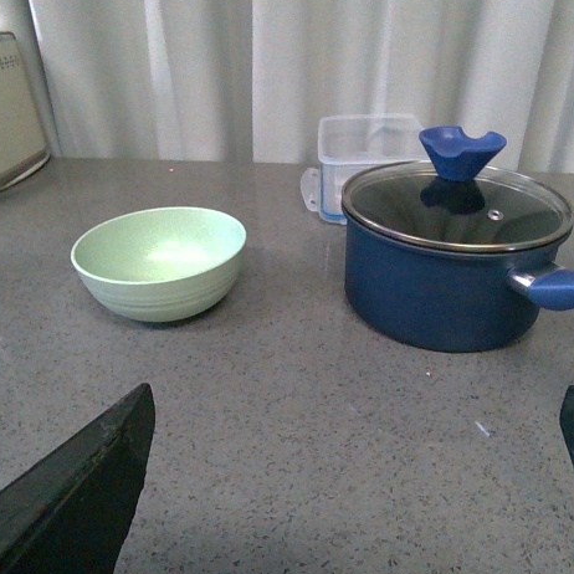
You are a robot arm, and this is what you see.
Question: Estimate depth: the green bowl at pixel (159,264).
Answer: 0.447 m.

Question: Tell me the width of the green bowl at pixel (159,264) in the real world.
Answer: 0.123 m.

